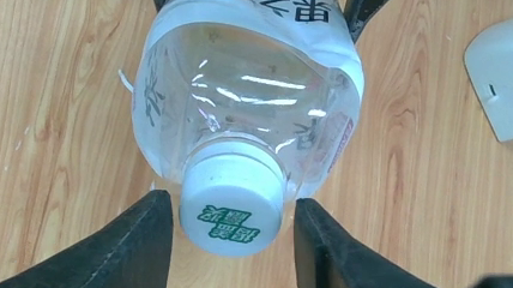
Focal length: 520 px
| the white cap real width | 1.1 in. |
| more distant: the bottle or the white cap | The bottle. |
| true distance the white cap at 233,183 to the bottle at 247,90 | 1.6 in. |
